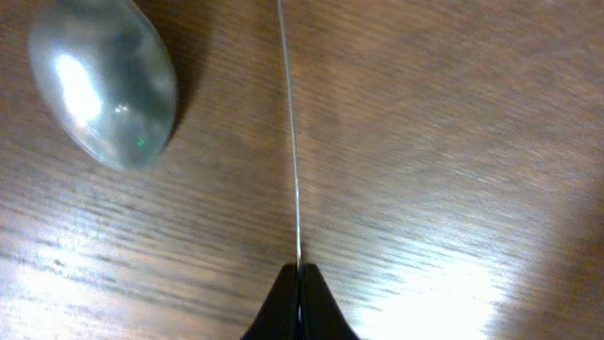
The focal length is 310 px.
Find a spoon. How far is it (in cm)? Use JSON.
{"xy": [99, 58], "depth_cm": 6.8}
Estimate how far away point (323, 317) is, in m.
0.061
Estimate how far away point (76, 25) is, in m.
0.067
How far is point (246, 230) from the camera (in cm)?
9.8
